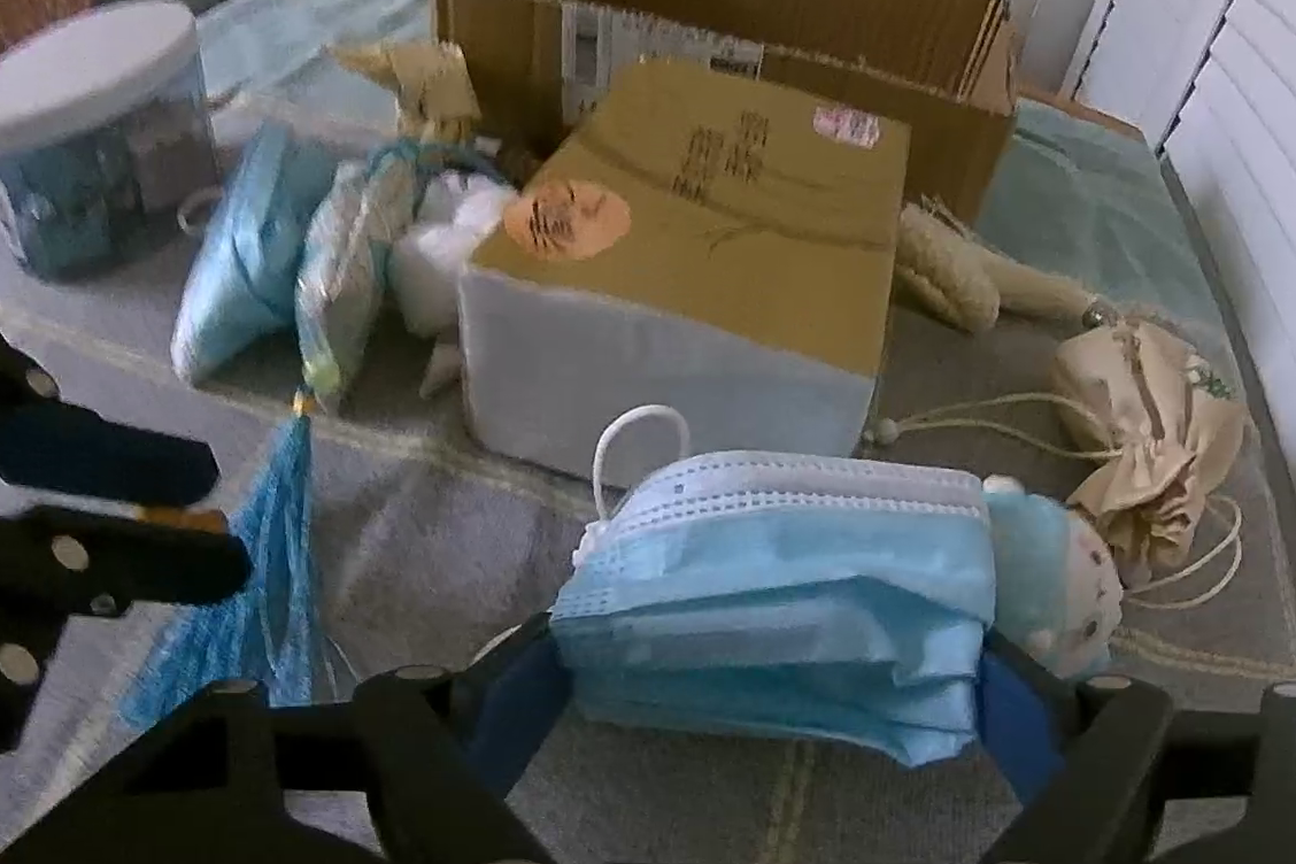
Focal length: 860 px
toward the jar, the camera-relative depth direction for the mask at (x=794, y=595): farther
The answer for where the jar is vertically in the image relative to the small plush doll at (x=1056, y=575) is up.
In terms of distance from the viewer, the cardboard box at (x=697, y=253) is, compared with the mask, farther.
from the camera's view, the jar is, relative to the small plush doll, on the left.
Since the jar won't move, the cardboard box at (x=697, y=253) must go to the left in the image to meet it.
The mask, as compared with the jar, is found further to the right in the image.
